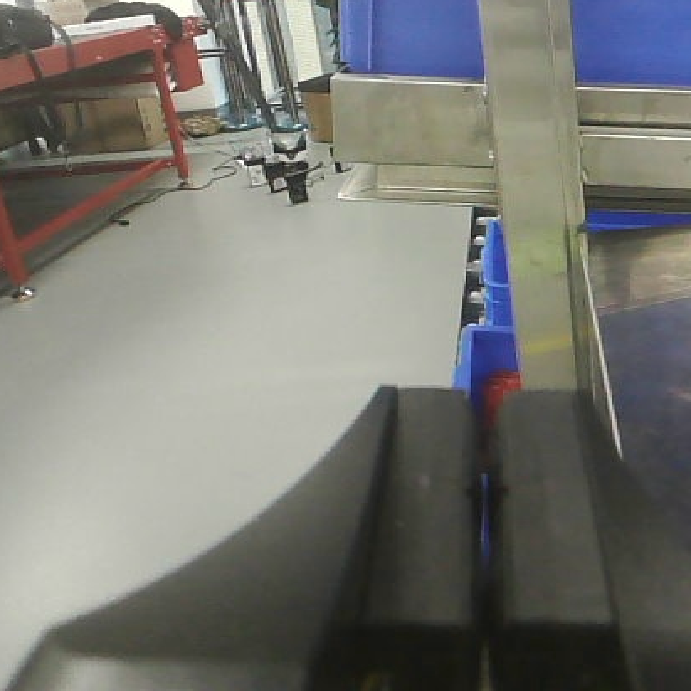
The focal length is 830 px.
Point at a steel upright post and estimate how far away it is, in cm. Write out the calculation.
Location: (528, 135)
Opposite edges: (494, 140), (579, 132)
Size in the image = sqrt((579 - 494)^2 + (140 - 132)^2) = 85 px
Physical size ≈ 6.2 cm
Distance from the camera = focal length * physical size / size in the image = 830 * 6.2 / 85 = 60.5 cm
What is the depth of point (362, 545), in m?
0.08
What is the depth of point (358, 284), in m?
2.34
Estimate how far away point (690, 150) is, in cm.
61.8
